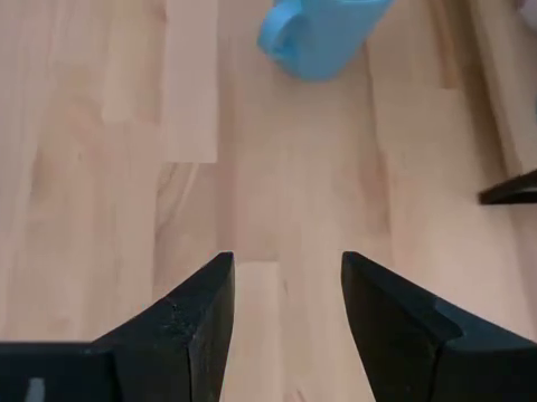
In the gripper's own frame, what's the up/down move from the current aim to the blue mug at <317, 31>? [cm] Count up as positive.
+8.1

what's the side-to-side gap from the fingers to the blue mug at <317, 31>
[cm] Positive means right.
+3.1

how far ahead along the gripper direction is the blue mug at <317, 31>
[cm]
19.2

